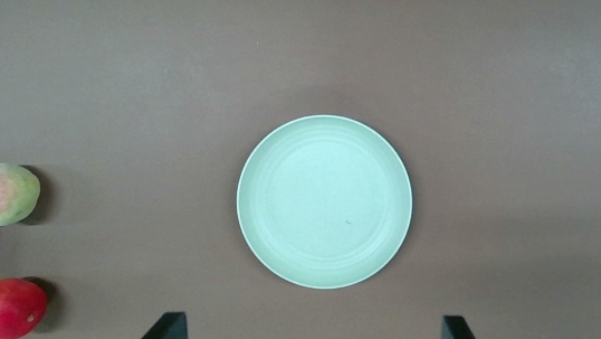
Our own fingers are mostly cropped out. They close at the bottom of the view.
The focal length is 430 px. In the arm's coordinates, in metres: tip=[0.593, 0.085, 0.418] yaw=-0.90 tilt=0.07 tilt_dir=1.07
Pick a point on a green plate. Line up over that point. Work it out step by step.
Green plate: at (325, 204)
Going straight down, the gripper lands at: (344, 196)
Offset right in the image ≈ -0.025 m
Offset up in the image ≈ -0.011 m
Image right, in the arm's axes = (cos(yaw), sin(yaw)) = (cos(-0.90), sin(-0.90)) = (0.622, -0.783)
Image up, in the arm's axes = (-sin(yaw), cos(yaw)) = (0.783, 0.622)
Move = offset right * image right + offset up * image up = -0.025 * (0.622, -0.783) + (-0.011) * (0.783, 0.622) = (-0.024, 0.013) m
Goal = tip + move = (0.593, 0.085) + (-0.024, 0.013) = (0.569, 0.098) m
Length of the move = sqrt((-0.024)^2 + 0.013^2) = 0.027 m
Lined up to begin with (within 0.02 m)? 0.027 >= 0.02, so no
